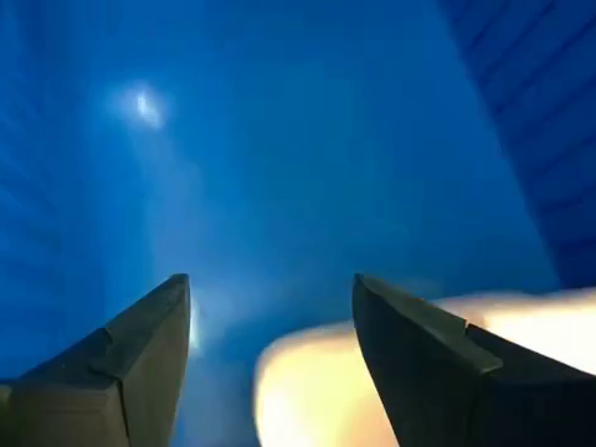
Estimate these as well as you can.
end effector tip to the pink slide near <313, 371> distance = 15.2 centimeters.
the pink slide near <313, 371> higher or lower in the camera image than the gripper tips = Lower.
